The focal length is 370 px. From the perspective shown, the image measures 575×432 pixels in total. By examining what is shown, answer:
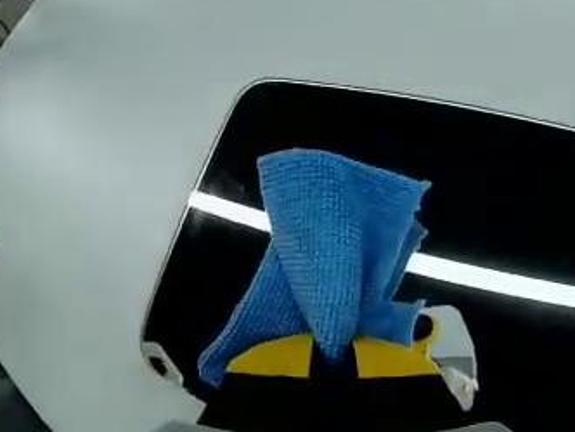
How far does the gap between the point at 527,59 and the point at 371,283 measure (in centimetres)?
14.5

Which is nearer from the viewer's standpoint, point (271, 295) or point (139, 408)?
point (271, 295)

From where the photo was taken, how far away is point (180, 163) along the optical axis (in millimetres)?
197

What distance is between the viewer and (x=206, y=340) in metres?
0.15

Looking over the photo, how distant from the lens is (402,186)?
0.11m

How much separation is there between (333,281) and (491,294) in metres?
0.07

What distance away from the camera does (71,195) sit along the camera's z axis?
0.22 meters

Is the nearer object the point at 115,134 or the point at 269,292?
the point at 269,292

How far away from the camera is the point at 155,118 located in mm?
217

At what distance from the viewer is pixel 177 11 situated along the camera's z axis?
0.25 m

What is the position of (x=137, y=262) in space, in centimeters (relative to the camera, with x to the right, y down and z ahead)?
(-8.1, 2.7, 18.6)

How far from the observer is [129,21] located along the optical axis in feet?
0.91

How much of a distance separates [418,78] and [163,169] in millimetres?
147

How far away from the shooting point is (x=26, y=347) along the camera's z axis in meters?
0.20

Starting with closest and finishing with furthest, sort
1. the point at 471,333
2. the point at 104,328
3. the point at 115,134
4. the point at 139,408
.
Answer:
the point at 471,333 → the point at 139,408 → the point at 104,328 → the point at 115,134

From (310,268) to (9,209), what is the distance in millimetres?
291

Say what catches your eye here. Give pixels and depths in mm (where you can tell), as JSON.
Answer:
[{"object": "blue cleaning cloth", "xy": [331, 243], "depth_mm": 110}, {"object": "dark mirror", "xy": [553, 221]}]

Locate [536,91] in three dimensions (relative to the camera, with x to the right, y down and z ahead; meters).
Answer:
(0.122, -0.058, 0.141)
